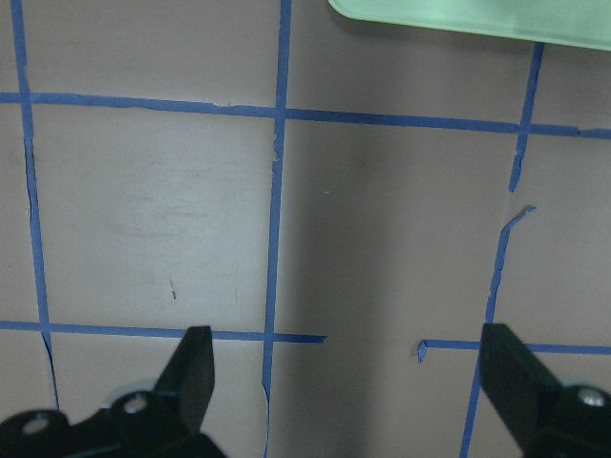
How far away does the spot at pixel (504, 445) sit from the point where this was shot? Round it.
About 21 in from the camera.
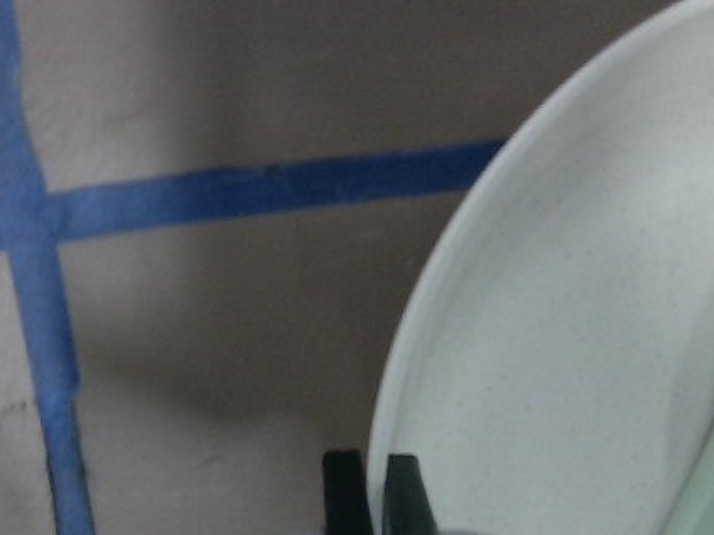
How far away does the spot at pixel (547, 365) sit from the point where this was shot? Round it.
About 7 in from the camera.
